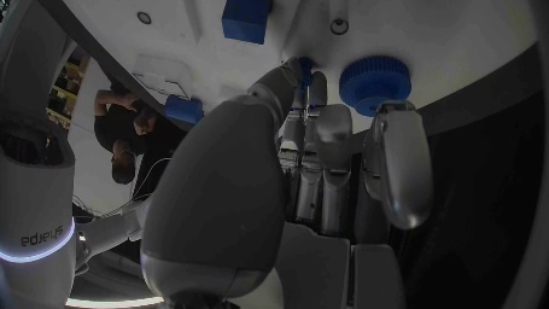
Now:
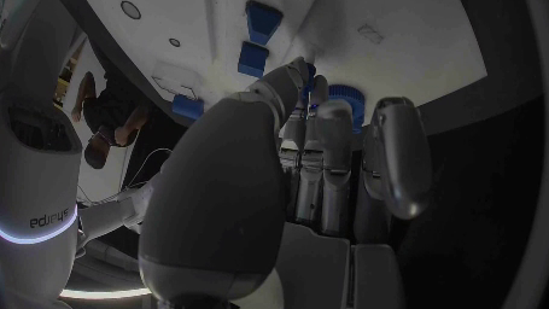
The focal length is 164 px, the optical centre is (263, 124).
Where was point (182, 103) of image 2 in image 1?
[176, 104]
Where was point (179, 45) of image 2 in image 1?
[150, 21]
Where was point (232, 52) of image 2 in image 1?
[217, 14]
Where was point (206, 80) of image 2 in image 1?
[198, 71]
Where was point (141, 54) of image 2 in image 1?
[122, 49]
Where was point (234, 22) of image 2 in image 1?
out of view
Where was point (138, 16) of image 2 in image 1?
out of view
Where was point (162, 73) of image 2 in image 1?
[144, 68]
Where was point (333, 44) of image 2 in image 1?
out of view
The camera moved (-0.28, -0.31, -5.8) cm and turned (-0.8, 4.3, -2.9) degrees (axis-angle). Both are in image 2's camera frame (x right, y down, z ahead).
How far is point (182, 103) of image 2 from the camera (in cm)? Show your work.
In image 1: (176, 104)
Lens distortion: too large to triangulate
Estimated depth ≈ 29.1 cm
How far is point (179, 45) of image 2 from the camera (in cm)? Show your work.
In image 1: (150, 21)
Lens distortion: too large to triangulate
Estimated depth ≈ 14.8 cm
